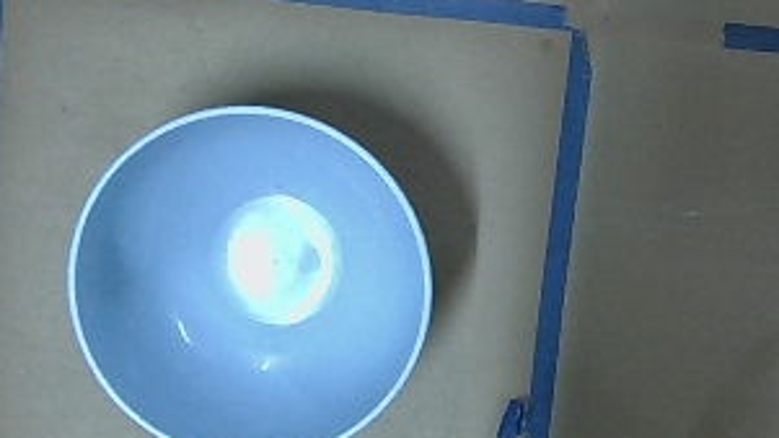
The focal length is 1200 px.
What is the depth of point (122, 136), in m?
0.493
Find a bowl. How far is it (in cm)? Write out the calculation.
Position in the image: (252, 278)
Edge pixels: (71, 285), (430, 285)
Span in the image = 430 − 71 = 359 px
Physical span ≈ 13.5 cm
Distance from the camera = focal length × physical span / span in the image = 1200 × 13.5 / 359 = 45.1 cm
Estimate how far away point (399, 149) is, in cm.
49.3
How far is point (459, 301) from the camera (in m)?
0.501
